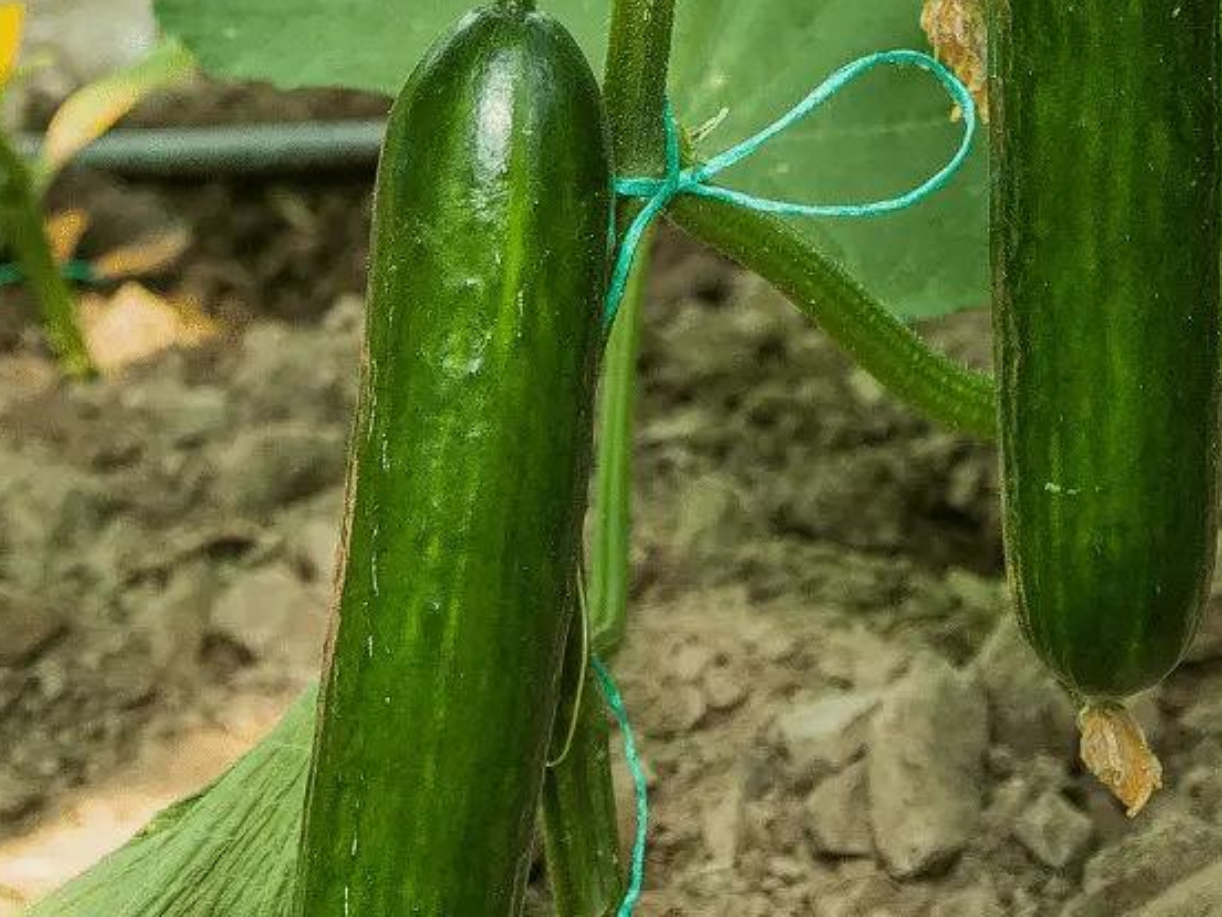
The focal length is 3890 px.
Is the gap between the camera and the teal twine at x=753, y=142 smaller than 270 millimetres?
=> Nope.
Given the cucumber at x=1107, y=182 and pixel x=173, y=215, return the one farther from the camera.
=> Pixel x=173, y=215.
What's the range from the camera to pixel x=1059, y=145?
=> Roughly 545 millimetres.
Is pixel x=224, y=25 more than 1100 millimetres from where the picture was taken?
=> Nope.
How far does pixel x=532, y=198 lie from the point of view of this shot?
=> Roughly 529 millimetres.
